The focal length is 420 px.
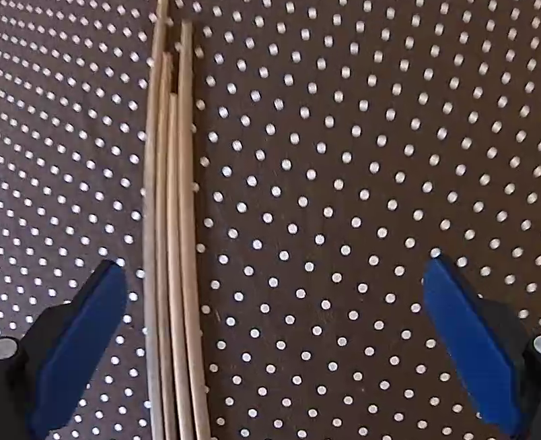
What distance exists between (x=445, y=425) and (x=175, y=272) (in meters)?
0.14

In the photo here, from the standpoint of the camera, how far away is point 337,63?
17.5cm

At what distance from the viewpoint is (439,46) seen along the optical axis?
166 millimetres

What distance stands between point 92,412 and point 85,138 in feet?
0.48

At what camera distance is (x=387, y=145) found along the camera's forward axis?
170mm

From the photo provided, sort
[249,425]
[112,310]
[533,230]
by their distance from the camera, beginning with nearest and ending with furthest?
[112,310]
[533,230]
[249,425]

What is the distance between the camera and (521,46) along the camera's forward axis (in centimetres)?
15.7

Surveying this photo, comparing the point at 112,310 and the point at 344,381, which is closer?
the point at 112,310

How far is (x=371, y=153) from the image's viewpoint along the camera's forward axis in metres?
0.17

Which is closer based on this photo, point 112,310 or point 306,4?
point 112,310

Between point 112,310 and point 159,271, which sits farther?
point 159,271

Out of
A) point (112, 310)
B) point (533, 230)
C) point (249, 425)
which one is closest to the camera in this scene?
point (112, 310)

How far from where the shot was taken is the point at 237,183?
0.18 m

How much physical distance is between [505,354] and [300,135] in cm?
12.8

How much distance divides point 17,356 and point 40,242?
0.495 feet

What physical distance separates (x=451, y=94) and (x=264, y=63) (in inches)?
3.43

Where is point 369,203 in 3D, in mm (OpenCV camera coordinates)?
(41, -6, 170)

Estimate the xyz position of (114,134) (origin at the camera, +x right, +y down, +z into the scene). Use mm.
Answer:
(-79, -41, 196)

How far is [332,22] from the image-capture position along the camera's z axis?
176 millimetres

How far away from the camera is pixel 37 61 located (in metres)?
0.21

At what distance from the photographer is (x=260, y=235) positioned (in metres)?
0.18

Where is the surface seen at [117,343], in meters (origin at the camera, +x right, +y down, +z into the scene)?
(-0.075, 0.064, 0.191)

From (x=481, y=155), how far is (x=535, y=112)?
36 mm
